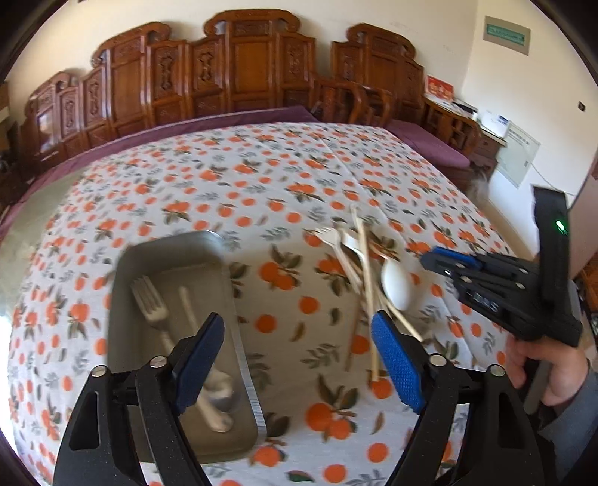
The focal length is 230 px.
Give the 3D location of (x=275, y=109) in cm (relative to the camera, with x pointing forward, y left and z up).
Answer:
(103.9, 12.2, 76.4)

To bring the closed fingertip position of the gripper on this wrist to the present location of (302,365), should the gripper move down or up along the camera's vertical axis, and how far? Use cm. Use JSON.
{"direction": "down", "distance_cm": 6.8}

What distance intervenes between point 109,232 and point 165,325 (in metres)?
0.217

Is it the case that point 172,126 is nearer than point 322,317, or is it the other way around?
point 322,317

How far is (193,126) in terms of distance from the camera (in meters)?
0.871

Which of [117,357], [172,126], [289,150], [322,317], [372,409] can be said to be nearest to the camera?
[117,357]

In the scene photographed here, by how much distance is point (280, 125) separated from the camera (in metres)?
0.584

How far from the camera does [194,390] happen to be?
0.072m

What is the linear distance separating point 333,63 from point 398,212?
1.198 metres

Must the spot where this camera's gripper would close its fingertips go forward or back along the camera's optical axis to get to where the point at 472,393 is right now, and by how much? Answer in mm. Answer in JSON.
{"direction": "back", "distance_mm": 76}

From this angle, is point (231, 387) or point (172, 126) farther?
point (172, 126)

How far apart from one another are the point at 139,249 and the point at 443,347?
0.355m

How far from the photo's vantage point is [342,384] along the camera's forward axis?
0.185 metres

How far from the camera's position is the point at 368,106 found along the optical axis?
0.821 metres

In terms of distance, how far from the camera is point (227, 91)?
0.948 metres

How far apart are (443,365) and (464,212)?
46.3cm

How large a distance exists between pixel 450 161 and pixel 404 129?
1.035 ft

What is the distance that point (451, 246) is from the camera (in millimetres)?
320

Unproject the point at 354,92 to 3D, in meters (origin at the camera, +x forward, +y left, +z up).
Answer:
(0.665, -0.203, 0.588)

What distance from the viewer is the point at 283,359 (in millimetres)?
199

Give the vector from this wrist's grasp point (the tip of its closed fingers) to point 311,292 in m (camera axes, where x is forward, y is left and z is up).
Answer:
(0.118, -0.014, -0.007)

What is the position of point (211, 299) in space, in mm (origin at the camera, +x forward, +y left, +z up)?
(229, 92, -48)

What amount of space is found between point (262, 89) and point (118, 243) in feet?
3.721

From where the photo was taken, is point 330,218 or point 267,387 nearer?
point 267,387

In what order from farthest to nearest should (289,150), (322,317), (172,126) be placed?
(172,126) → (289,150) → (322,317)

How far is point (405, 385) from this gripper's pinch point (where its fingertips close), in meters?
0.074

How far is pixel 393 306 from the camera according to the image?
228mm
